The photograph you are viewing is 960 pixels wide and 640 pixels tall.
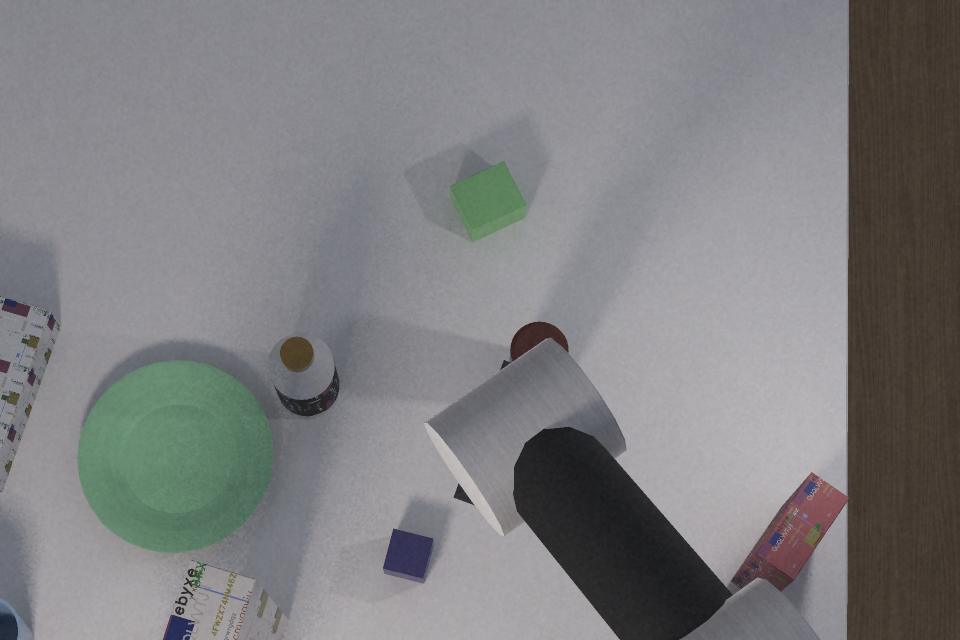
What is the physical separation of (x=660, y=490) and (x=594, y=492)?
1.561 feet

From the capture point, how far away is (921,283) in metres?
3.028

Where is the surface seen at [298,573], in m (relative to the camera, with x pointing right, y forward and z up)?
(-0.172, 2.017, -0.240)

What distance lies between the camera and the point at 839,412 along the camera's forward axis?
6.745 ft

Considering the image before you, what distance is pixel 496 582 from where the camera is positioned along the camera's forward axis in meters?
2.015

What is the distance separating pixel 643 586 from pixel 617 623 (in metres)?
0.037

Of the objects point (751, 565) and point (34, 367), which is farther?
point (34, 367)

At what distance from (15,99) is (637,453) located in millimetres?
712

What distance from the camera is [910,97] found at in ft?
10.158

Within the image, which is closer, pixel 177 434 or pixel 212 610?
pixel 212 610

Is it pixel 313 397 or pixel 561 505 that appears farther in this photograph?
pixel 313 397

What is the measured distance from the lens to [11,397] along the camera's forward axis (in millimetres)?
1996

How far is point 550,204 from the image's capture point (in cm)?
210.6

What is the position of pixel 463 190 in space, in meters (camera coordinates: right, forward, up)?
(-0.016, 2.066, 0.125)

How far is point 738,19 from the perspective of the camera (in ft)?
7.068

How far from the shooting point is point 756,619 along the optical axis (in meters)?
1.454

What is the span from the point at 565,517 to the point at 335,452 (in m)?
0.515
